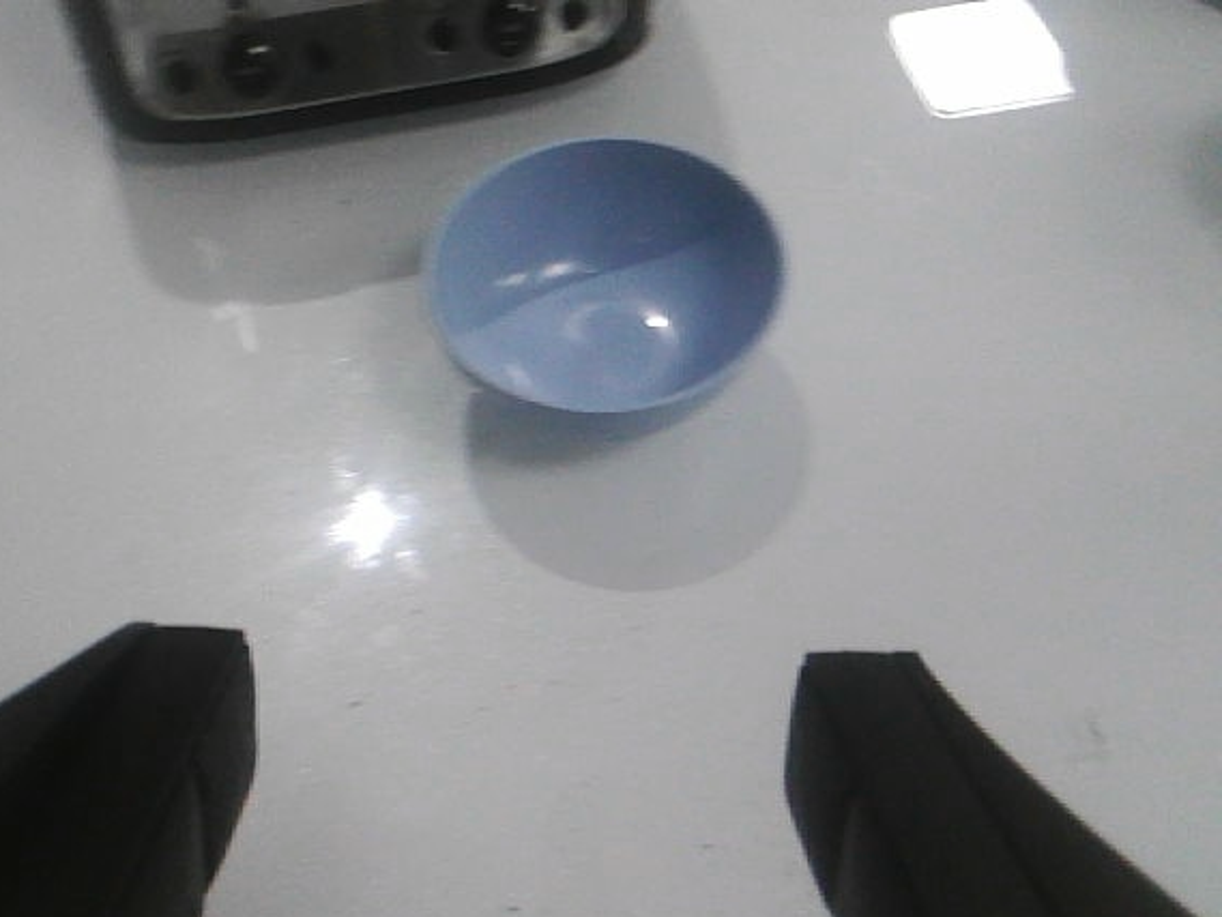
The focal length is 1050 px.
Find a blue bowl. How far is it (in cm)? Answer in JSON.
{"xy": [604, 278], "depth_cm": 44.8}
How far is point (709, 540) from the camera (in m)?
0.391
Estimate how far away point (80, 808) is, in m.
0.082
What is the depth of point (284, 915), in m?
0.328
